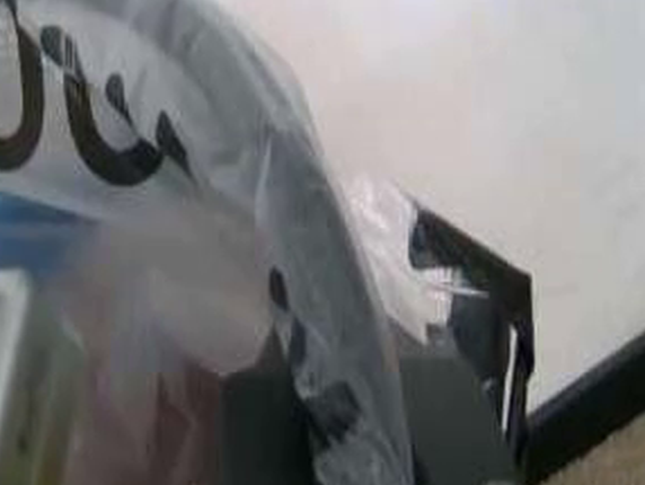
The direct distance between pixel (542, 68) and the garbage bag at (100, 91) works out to 16 inches.
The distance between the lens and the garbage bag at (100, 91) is 5 inches.
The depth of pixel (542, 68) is 19 inches.
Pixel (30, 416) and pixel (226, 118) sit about 3 inches from each other.
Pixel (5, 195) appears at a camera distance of 6 inches.
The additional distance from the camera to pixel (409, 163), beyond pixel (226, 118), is 14 inches.
